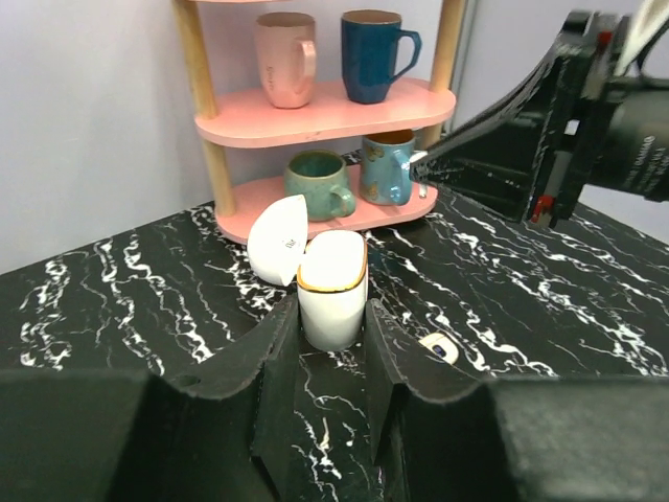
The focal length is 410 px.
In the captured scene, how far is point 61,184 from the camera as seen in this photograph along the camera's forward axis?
0.585m

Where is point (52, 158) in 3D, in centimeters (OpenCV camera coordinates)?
(-39.3, -13.4, 55.9)

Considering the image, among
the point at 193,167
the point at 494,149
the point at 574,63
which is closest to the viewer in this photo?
the point at 574,63

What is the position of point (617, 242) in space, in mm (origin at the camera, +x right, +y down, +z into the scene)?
(470, -21, 674)

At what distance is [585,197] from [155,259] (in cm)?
77.9

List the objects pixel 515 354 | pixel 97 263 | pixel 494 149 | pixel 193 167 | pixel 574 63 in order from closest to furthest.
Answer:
1. pixel 574 63
2. pixel 494 149
3. pixel 515 354
4. pixel 97 263
5. pixel 193 167

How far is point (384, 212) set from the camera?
2.244 feet

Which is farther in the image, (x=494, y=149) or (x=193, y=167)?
(x=193, y=167)

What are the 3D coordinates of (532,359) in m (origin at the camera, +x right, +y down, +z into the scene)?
(0.244, 0.129, 0.502)

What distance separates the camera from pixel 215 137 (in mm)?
534

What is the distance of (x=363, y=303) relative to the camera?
0.136 m

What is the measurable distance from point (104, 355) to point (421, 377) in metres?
0.531

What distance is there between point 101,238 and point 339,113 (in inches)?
17.25

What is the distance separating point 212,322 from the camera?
542 millimetres

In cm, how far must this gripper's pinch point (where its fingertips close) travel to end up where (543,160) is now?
14.5

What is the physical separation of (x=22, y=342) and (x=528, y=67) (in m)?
0.964

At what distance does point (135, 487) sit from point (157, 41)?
655 mm

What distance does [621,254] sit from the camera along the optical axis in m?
0.651

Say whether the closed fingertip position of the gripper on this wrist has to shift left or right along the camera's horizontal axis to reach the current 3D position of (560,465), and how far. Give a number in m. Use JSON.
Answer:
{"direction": "right", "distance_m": 0.018}

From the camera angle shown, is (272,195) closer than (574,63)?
No

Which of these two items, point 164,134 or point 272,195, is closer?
point 164,134

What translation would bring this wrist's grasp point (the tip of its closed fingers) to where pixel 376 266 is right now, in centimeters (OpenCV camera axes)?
(6.4, -0.2, 47.6)

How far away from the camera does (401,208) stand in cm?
69.3

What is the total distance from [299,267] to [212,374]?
61mm

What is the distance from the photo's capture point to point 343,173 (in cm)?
62.3

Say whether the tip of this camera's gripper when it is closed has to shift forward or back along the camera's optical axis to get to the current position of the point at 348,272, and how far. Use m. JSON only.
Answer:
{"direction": "back", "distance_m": 0.020}

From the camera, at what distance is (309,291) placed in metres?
0.128
